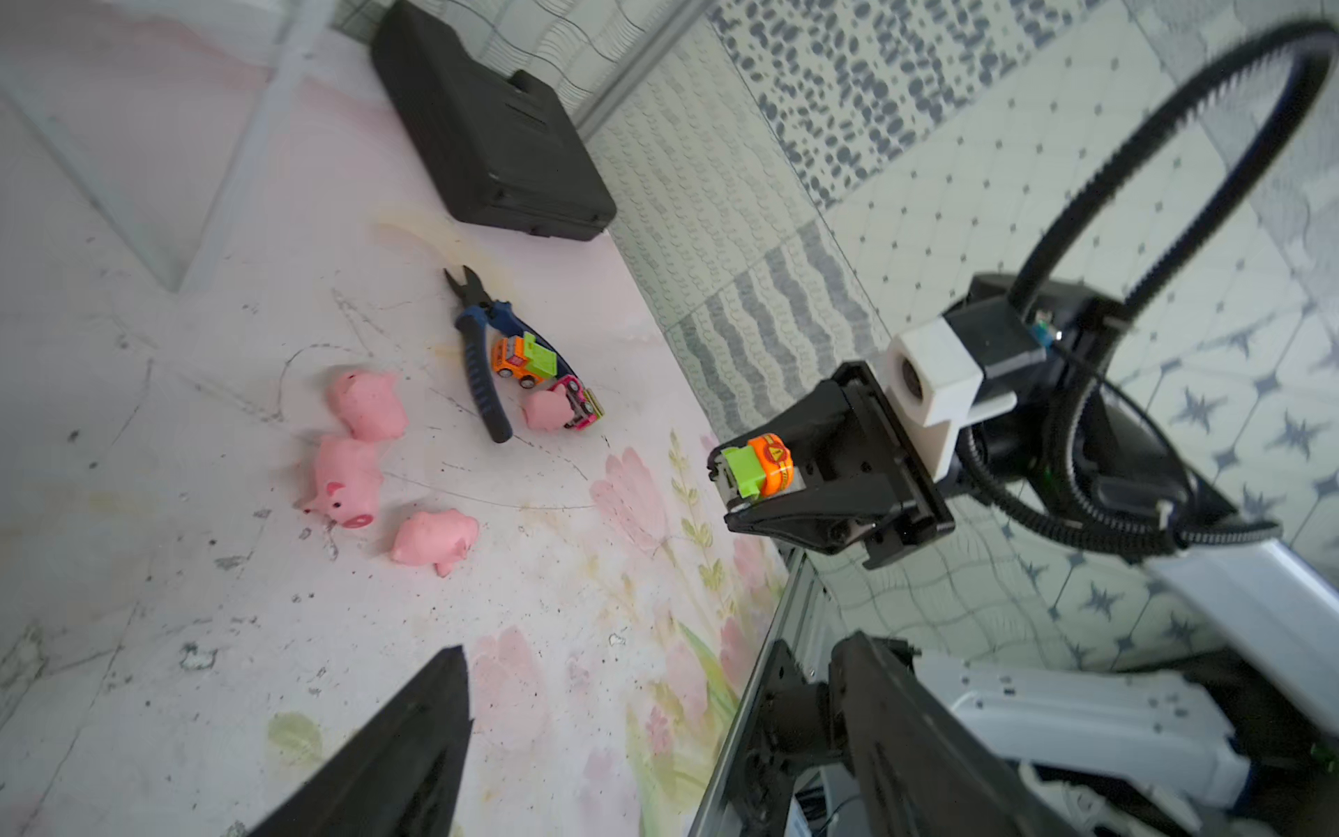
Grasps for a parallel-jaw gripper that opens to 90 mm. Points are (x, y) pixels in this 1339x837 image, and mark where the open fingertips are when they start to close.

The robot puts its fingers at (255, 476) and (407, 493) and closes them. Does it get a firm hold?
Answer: Yes

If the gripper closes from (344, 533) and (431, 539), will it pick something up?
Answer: No

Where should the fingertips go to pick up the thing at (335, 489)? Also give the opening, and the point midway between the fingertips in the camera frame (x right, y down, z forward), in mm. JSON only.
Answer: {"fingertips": [[287, 486], [384, 490]], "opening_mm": 47, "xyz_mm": [-178, 42, 261]}

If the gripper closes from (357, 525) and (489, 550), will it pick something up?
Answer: No

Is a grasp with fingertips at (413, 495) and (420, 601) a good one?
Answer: Yes

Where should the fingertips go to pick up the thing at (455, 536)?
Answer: [[423, 590], [433, 506]]

